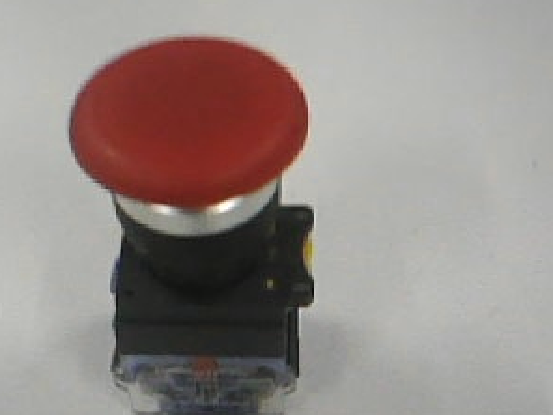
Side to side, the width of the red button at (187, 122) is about 3.6 cm.
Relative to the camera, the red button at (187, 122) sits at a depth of 14.0 cm.
